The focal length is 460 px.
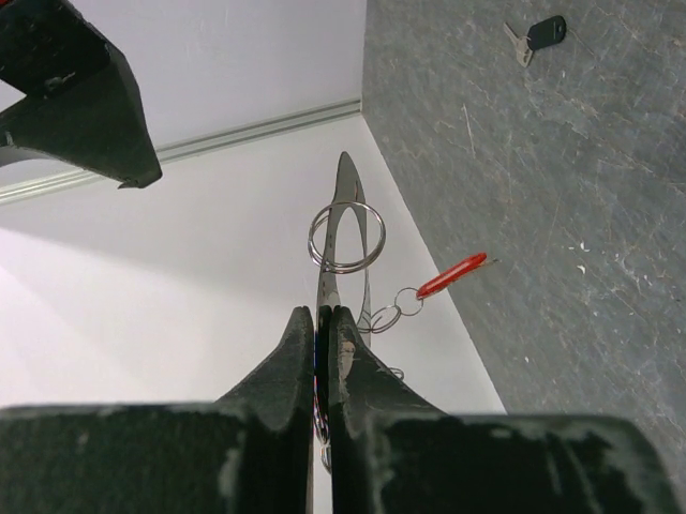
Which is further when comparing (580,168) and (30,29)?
(580,168)

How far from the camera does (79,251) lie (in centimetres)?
89.2

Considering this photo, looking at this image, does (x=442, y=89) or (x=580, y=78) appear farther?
(x=442, y=89)

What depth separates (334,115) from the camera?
1.044m

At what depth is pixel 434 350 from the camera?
80.6cm

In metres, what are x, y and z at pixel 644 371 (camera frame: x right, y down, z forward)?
(0.267, 0.101, 0.414)

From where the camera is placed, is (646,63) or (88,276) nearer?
(646,63)

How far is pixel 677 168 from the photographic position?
1.076 ft

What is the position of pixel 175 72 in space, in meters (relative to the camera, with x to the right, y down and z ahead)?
(-0.311, -0.343, 0.848)

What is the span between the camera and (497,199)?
0.573m

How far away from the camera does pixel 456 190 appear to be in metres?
0.676

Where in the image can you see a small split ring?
(346, 225)

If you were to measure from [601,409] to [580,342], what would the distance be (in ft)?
0.241

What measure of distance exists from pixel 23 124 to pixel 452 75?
1.660 feet

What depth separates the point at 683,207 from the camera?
1.088ft

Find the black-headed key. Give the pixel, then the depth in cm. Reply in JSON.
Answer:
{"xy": [540, 33], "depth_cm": 41.3}

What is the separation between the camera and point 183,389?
2.561 feet

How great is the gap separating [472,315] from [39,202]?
0.882 m

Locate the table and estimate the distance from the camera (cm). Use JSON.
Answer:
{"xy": [620, 214], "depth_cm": 39.0}

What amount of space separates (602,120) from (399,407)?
0.391 metres

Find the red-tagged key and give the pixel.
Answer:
[451, 275]
